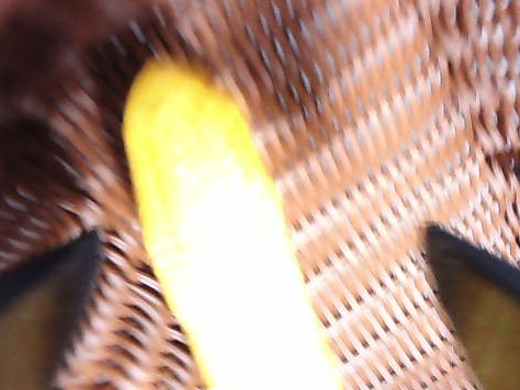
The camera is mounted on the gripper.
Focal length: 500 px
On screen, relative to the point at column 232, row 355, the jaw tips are higher.
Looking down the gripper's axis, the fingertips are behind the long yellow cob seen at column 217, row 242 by 2.4 cm.
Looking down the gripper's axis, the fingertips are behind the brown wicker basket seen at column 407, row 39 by 9.0 cm.
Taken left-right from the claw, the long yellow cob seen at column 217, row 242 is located 1.5 cm to the left.
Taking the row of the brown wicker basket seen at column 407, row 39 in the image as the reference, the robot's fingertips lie below it.
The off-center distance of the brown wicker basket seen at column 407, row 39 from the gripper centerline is 5.9 cm to the right.
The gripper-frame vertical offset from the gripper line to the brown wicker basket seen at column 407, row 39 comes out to 3.9 cm up.
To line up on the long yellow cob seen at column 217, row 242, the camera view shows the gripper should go down.
